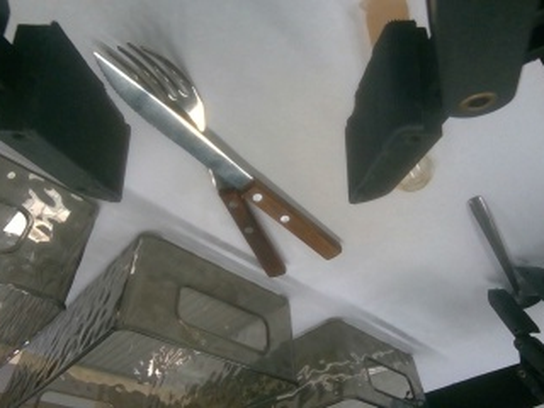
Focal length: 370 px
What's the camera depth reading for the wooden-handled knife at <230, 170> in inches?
approx. 8.8 inches

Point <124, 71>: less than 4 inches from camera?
no

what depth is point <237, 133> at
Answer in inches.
approx. 8.4 inches

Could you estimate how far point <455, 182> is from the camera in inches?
approx. 9.8 inches

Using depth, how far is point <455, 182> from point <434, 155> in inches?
approx. 1.2 inches

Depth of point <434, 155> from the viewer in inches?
approx. 9.1 inches

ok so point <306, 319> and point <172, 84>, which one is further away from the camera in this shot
point <306, 319>

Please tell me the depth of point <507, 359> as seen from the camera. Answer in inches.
approx. 17.9 inches

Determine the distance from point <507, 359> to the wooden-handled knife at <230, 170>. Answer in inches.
approx. 17.5 inches

